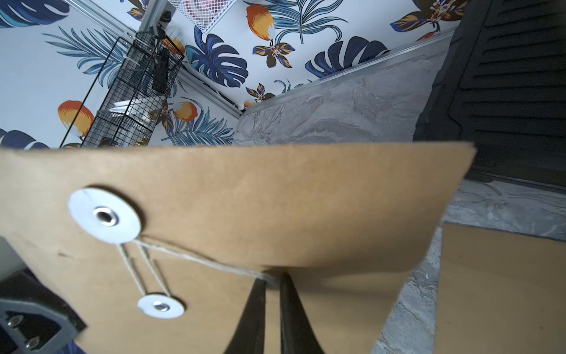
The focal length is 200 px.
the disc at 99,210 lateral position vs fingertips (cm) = 6 to the left
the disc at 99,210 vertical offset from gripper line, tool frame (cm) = 4 up
